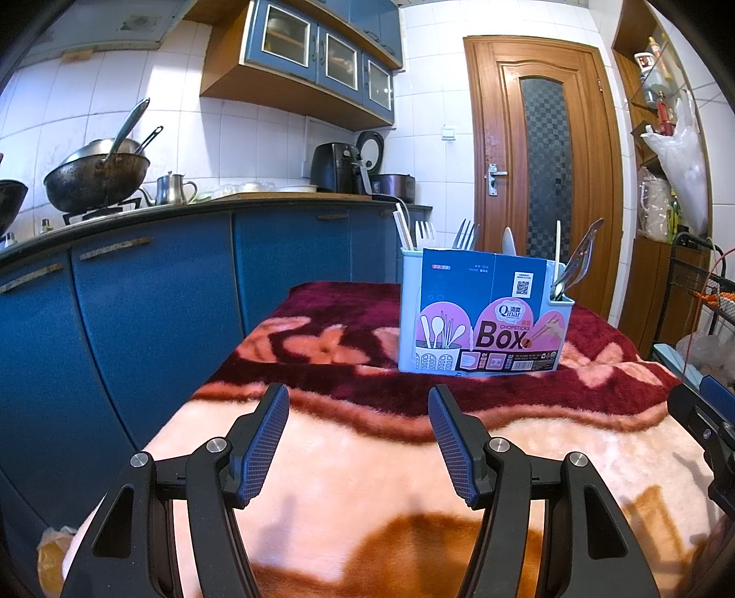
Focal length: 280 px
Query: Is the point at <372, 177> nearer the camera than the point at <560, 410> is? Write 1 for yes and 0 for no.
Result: 0
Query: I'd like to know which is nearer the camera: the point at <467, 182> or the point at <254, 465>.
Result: point at <254, 465>
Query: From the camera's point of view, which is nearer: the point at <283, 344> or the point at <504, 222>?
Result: point at <283, 344>
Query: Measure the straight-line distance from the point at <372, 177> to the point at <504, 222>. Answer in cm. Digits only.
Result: 75.4
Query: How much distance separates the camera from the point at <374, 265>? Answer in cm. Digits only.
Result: 116.1
